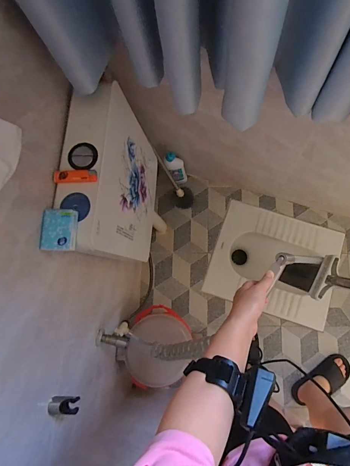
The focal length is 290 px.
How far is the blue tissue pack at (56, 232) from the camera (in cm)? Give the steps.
Opposite edges: (58, 209), (58, 251)
Physical size ≈ 7.7 cm
Size in the image = 251 − 209 = 42 px
Distance = focal length × physical size ÷ size in the image = 290 × 7.7 ÷ 42 = 53.2 cm
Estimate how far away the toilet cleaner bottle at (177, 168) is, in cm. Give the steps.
Opposite edges: (168, 152), (184, 183)
Physical size ≈ 14.1 cm
Size in the image = √((184 − 168)² + (183 − 152)²) = 35 px
Distance = focal length × physical size ÷ size in the image = 290 × 14.1 ÷ 35 = 116.8 cm
